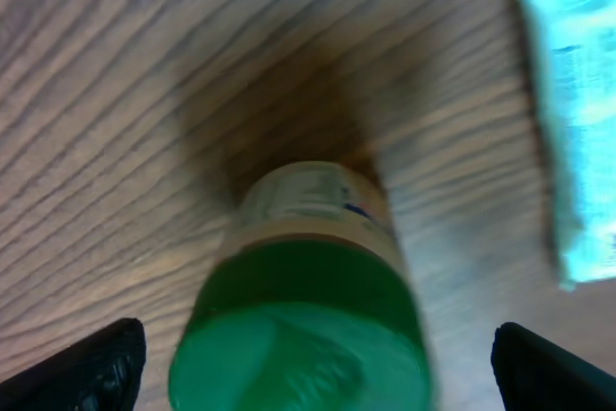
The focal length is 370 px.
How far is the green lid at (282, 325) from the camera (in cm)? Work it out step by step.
True size: about 5.3 cm
Edge pixels: (188, 325), (418, 325)
Size in pixels = 418 - 188 = 230 px
Distance from the camera = focal length * true size / size in pixels = 370 * 5.3 / 230 = 8.5 cm
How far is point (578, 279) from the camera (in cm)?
15.3
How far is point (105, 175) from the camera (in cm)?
15.6
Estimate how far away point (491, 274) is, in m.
0.174
